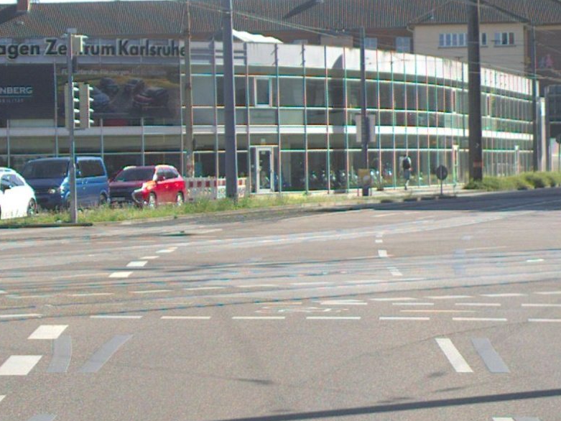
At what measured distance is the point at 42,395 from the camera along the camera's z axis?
1681 cm

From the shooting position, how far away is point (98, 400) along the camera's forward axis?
53.7ft

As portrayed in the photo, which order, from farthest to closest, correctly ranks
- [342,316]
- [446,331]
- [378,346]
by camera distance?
[342,316]
[446,331]
[378,346]

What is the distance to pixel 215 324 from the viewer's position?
22452 mm

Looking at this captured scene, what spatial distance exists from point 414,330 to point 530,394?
203 inches

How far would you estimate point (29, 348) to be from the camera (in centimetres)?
2014

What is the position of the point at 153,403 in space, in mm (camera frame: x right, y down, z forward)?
(-845, 1277, 16382)

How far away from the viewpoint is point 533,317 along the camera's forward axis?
23.3 meters

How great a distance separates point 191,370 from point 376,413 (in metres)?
3.24

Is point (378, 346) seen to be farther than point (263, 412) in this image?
Yes

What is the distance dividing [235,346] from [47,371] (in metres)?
2.25

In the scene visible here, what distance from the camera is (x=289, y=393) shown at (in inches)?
663

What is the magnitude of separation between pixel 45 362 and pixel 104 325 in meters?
3.52

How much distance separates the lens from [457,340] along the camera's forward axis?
21026mm

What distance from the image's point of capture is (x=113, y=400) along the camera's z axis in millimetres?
16347

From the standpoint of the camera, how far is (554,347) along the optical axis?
801 inches

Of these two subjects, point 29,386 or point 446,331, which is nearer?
point 29,386

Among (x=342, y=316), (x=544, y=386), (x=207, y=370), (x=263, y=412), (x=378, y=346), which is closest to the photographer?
(x=263, y=412)

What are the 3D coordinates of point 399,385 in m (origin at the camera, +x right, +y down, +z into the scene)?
(0.84, 1.23, 17.40)

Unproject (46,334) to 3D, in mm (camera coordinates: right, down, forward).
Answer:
(-2046, 1078, 21512)

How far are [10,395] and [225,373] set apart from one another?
2082 millimetres

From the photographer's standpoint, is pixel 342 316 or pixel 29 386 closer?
pixel 29 386

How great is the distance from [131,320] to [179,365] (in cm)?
422
